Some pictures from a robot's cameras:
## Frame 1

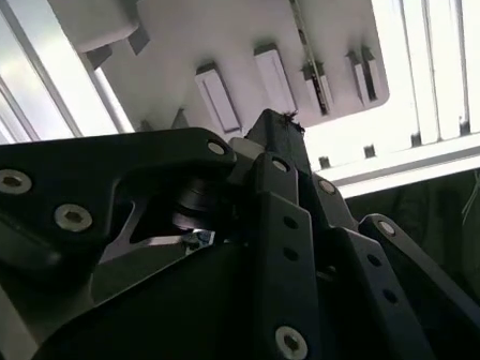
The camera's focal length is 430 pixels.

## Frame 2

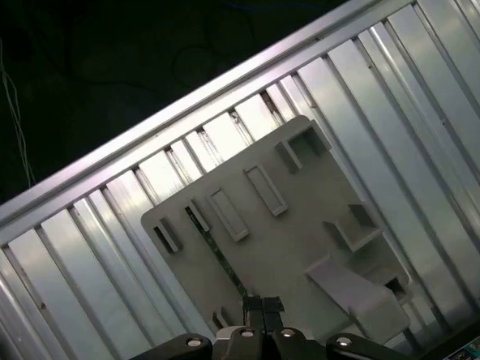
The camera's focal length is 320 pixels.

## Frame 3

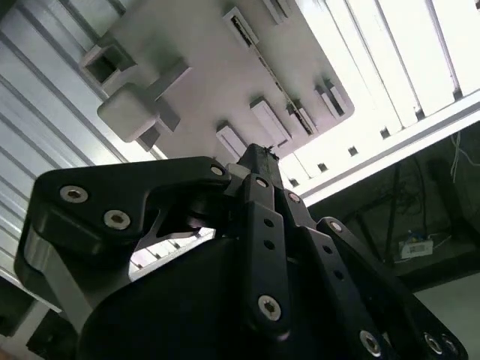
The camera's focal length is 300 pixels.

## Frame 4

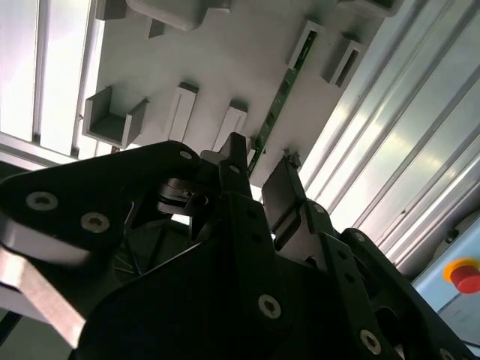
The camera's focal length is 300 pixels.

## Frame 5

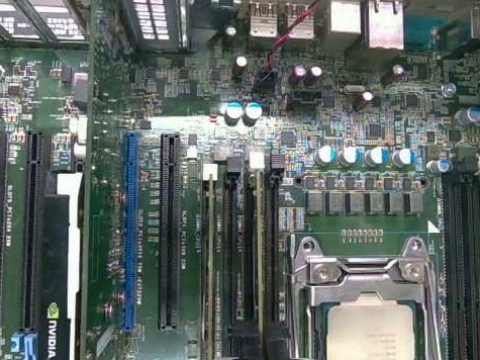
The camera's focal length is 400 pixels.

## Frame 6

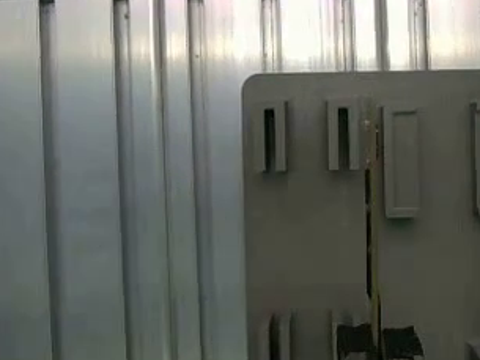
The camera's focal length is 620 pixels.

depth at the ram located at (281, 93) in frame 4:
25.6 cm
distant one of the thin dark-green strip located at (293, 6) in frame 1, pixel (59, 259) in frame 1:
The thin dark-green strip located at (293, 6) in frame 1
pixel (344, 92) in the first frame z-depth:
32.8 cm
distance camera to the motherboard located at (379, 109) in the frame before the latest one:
20.8 cm
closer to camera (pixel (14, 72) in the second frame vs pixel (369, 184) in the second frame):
Pixel (369, 184) in the second frame
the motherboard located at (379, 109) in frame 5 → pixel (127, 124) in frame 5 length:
12.7 cm
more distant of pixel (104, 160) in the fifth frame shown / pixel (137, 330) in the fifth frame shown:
Pixel (137, 330) in the fifth frame shown
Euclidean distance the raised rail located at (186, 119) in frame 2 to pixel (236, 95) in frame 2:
5.9 cm
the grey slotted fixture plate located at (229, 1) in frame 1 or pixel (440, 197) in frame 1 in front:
The grey slotted fixture plate located at (229, 1) in frame 1
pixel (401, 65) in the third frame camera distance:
30.2 cm
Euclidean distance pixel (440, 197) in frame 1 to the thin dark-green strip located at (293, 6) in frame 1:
124.2 cm
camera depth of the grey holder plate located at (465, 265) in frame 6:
31.9 cm
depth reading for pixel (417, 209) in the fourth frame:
33.0 cm
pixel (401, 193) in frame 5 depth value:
19.8 cm
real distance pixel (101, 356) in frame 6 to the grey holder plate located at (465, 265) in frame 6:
20.0 cm
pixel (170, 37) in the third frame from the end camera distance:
24.2 cm
